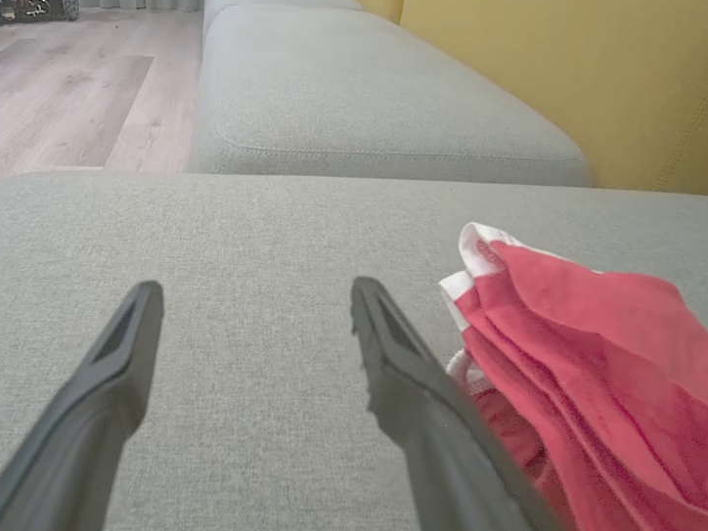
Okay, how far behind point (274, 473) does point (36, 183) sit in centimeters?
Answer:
About 18.5 centimetres.
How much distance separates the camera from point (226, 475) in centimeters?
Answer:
About 20.1 centimetres.
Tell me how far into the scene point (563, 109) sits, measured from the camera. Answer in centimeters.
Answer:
About 85.1 centimetres.
